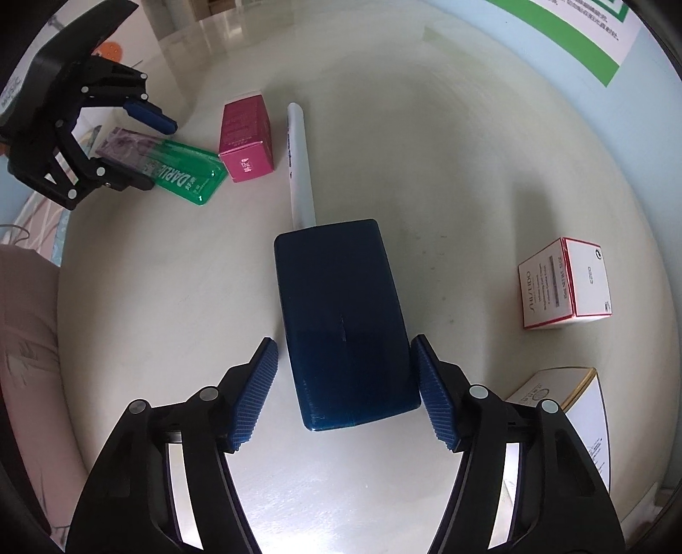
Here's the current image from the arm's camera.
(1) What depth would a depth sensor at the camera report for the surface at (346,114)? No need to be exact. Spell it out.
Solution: seventeen centimetres
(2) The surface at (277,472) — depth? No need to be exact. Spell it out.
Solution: ten centimetres
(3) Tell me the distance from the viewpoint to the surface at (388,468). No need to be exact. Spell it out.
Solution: ten centimetres
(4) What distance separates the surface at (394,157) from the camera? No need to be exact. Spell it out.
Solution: sixteen centimetres
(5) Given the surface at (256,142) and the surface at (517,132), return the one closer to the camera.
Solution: the surface at (256,142)
